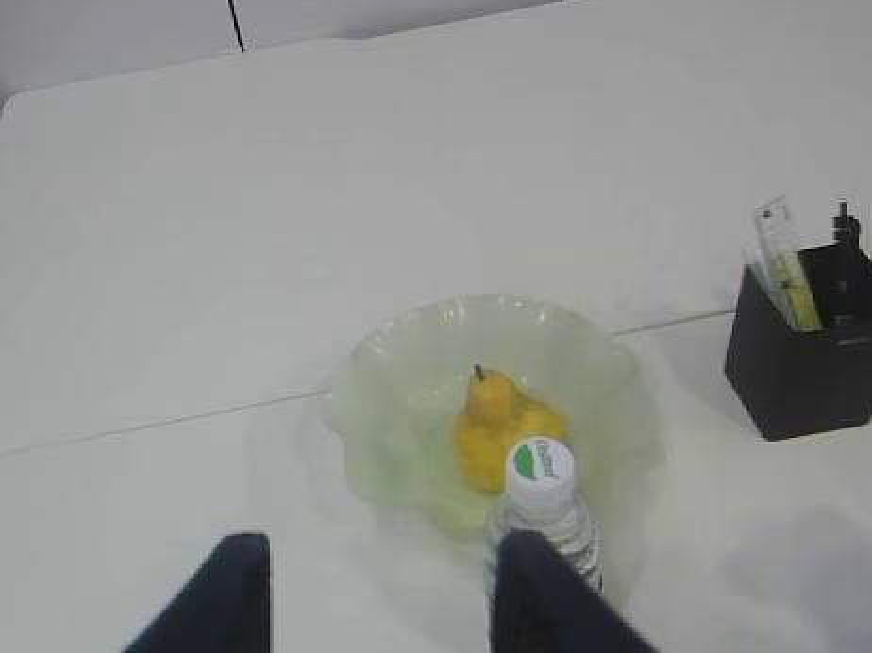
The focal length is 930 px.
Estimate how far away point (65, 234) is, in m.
0.918
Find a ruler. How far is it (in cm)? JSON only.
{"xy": [784, 263], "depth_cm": 61.1}
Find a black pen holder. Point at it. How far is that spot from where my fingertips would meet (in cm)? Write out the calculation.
Where the fingertips would meet: at (381, 599), depth ≈ 12.0 cm
Black pen holder: at (814, 338), depth ≈ 56.4 cm
Ahead = object depth - fingertip depth = 56.4 - 12.0 = 44.4 cm
Right of the fingertips ≈ 26.9 cm
Down from the fingertips ≈ -4.1 cm
Distance = sqrt(ahead^2 + right^2 + down^2) = sqrt(44.4^2 + 26.9^2 + (-4.1)^2) = 52.1 cm
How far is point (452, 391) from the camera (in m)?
0.692
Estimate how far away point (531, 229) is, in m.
0.831
